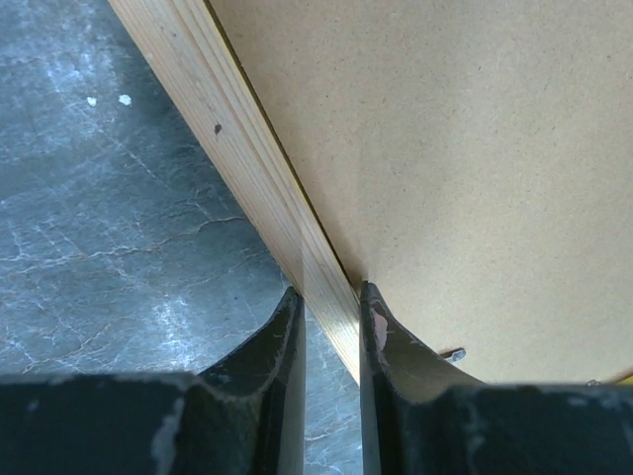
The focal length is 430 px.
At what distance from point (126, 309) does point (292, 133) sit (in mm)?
81

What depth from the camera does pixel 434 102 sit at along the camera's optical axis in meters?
0.12

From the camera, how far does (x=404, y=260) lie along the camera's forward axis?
0.16 meters

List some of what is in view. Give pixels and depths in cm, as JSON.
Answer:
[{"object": "panel", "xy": [506, 147], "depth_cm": 13.9}]

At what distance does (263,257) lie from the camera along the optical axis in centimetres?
14.6

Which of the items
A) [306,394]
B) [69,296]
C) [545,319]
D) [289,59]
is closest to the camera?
[306,394]

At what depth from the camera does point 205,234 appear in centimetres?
13.5

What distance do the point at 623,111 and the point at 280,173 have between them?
0.12m

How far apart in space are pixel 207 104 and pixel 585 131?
0.13 m

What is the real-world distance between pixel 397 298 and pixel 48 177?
0.12 m

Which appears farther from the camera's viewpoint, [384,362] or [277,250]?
[277,250]

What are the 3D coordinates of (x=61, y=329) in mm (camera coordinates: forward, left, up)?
(142, 83, -30)

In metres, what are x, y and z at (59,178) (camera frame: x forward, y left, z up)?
(0.115, 0.067, 0.015)

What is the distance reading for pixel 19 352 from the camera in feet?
0.47

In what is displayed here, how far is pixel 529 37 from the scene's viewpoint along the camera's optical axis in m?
0.12

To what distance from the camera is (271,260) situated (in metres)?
0.15

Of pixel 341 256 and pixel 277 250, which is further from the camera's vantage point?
pixel 341 256

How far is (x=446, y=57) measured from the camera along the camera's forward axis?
11.7cm
